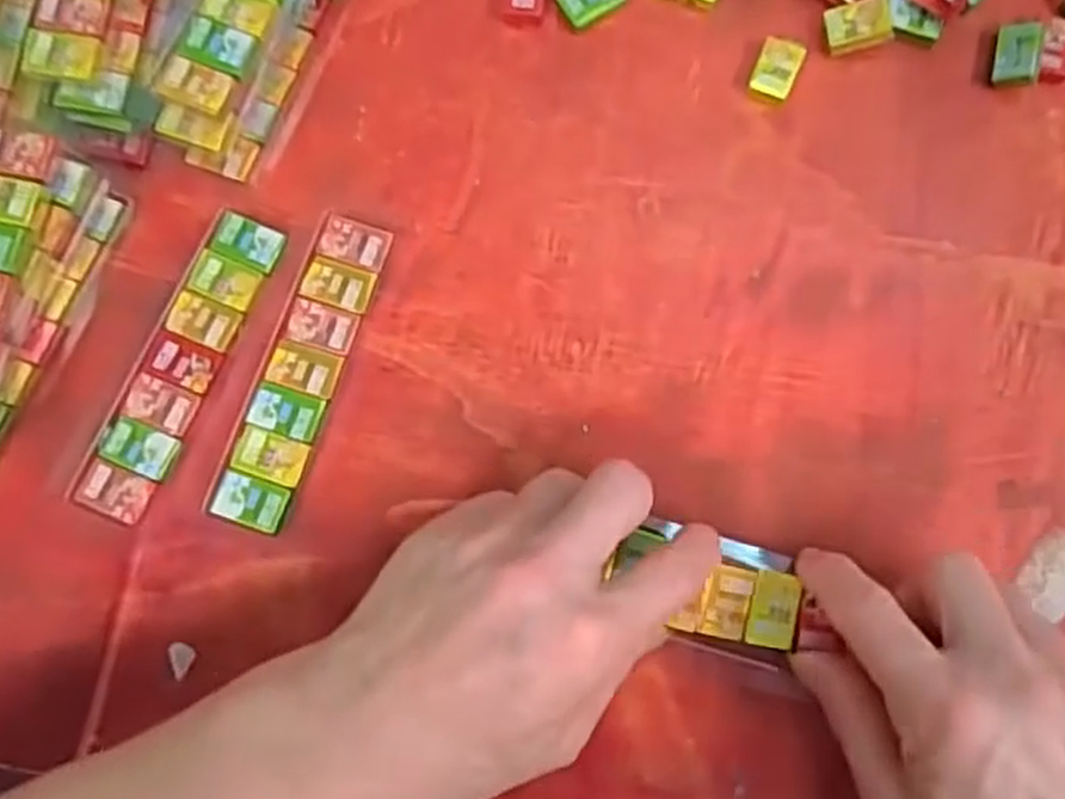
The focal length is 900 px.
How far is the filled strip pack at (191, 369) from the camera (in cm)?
33.6
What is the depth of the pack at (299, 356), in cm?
33.8
